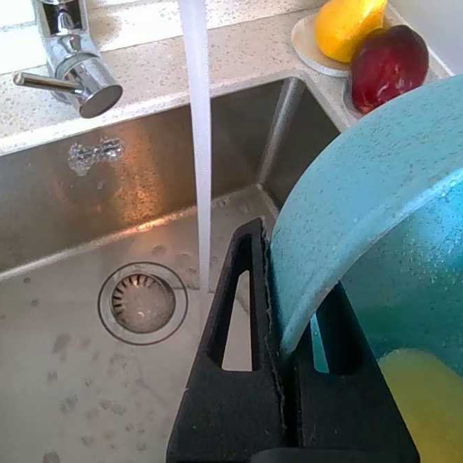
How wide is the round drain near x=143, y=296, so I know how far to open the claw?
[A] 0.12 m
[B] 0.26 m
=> A
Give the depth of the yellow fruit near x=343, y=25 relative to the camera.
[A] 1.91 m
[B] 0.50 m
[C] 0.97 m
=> B
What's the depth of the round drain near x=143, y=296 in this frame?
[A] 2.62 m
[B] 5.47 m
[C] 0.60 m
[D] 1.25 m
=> C
